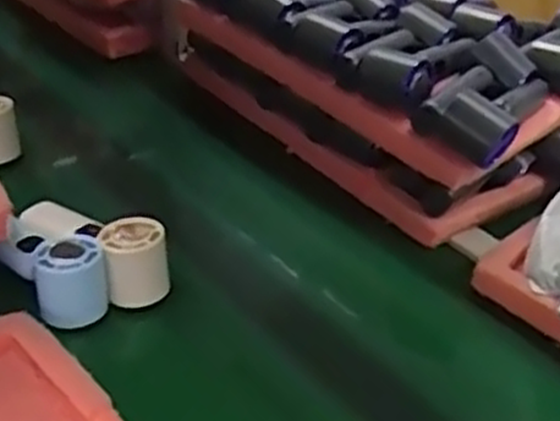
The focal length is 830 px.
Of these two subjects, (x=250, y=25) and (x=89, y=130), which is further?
(x=89, y=130)

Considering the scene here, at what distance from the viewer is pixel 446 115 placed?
0.767 m

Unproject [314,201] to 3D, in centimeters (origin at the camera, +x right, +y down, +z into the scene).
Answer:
(4.0, -1.1, 95.8)

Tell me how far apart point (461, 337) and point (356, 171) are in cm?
20.0

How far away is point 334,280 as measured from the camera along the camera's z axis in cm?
95.1

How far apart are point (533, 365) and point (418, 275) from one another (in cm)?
15.7

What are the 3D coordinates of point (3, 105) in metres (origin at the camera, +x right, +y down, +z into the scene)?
(-0.279, -0.105, 0.832)

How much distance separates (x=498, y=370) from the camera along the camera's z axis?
78.3 cm

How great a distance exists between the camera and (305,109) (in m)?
0.915

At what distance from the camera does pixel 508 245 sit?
0.776 m

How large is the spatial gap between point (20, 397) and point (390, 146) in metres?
0.425

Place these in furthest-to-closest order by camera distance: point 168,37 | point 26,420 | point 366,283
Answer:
point 168,37 > point 366,283 > point 26,420

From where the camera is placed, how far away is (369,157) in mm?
868

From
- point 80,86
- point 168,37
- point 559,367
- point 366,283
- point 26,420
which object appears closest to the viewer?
point 26,420

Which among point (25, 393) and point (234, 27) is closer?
point (25, 393)

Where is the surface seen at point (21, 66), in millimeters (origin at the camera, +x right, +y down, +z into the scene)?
(-454, -252, 1446)

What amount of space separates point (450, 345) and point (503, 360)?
0.245 ft

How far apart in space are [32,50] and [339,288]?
0.779 meters

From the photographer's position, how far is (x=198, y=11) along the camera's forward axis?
3.327ft

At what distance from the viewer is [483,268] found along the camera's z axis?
744mm

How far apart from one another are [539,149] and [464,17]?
17.3 cm

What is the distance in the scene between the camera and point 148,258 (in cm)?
68.1

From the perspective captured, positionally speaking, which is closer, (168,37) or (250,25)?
(250,25)
